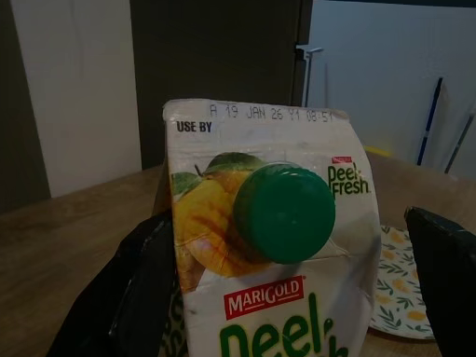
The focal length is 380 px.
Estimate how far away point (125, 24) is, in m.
0.511
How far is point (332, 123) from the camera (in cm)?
12.3
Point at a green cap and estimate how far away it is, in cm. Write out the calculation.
Pixel: (284, 205)
Edge pixels: (246, 179), (324, 243)
Span in the image = √((324 - 246)² + (243 - 179)²) = 101 px
Physical span ≈ 2.7 cm
Distance from the camera = focal length × physical span / span in the image = 380 × 2.7 / 101 = 10.2 cm
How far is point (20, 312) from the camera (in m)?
0.317
